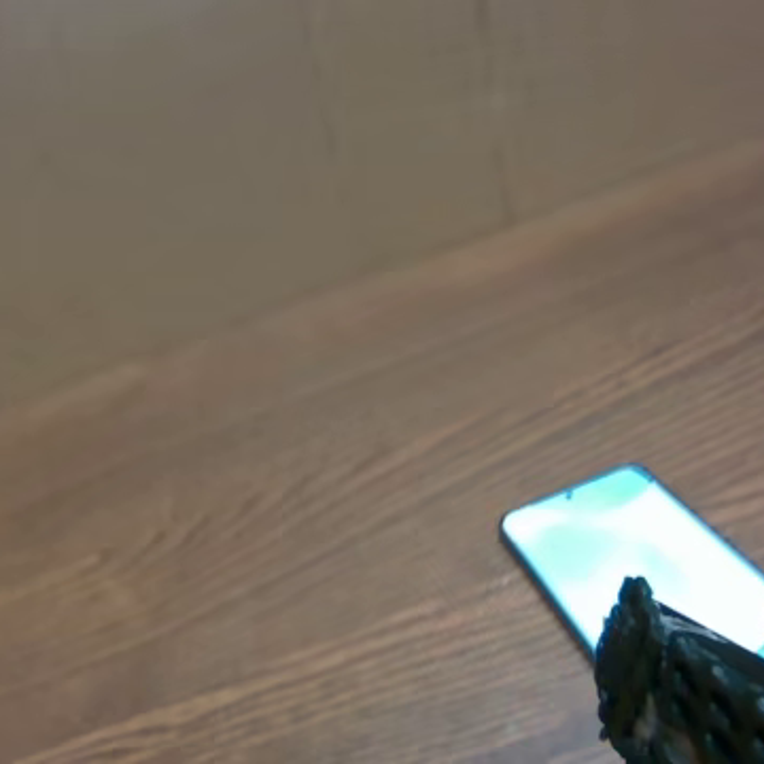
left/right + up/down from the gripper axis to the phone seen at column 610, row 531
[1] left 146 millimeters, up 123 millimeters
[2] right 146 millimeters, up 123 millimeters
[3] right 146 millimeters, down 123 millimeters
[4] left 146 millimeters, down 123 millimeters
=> [3] right 146 millimeters, down 123 millimeters
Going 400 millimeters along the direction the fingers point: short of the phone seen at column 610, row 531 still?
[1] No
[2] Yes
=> [1] No
